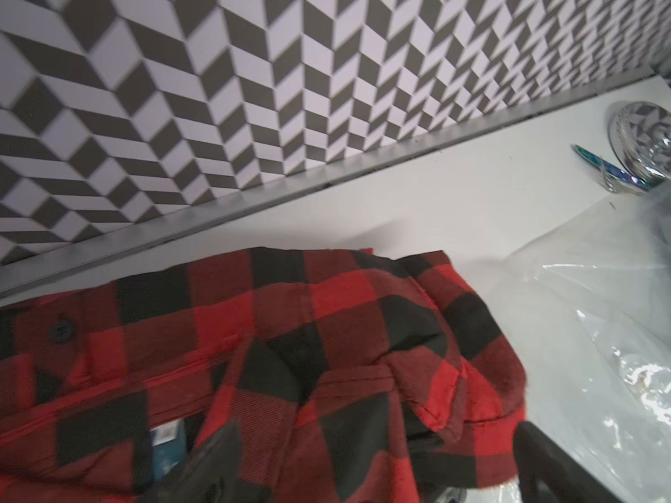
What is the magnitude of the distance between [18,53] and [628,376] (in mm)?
559

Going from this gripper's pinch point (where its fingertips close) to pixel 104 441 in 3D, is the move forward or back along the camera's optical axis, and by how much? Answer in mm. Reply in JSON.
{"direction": "forward", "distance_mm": 55}

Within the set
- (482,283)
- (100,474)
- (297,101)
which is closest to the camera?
(100,474)

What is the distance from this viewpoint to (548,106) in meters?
0.43

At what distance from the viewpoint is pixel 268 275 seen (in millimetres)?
195

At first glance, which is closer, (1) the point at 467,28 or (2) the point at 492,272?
(1) the point at 467,28

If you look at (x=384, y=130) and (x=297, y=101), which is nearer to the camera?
(x=297, y=101)

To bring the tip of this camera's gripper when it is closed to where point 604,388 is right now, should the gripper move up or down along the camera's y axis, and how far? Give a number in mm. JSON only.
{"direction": "down", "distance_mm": 89}

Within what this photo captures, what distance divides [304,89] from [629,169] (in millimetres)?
491

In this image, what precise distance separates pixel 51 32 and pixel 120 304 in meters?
0.14

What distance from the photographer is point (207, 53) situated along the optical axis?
0.18 meters

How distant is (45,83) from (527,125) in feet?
1.65

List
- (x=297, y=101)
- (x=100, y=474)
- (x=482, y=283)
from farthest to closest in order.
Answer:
(x=482, y=283), (x=297, y=101), (x=100, y=474)

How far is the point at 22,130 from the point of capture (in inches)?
6.69

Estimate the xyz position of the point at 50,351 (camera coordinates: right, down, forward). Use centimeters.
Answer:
(-16.1, 5.3, 16.4)

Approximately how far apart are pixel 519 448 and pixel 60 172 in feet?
0.95

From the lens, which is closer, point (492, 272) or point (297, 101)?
point (297, 101)

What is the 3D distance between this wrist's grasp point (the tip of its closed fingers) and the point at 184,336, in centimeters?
12.6

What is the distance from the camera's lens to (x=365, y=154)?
344mm

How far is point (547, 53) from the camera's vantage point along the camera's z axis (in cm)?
34.8

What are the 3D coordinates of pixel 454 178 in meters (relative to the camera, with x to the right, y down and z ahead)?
(0.154, -0.087, 0.357)

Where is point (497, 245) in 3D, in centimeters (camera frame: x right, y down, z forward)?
(19.8, -0.7, 33.7)

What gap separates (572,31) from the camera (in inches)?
13.16

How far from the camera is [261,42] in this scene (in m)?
0.19

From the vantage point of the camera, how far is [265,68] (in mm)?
204

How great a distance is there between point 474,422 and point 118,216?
308 mm

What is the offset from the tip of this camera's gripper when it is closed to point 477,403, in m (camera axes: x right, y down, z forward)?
(0.075, 0.027, 0.058)
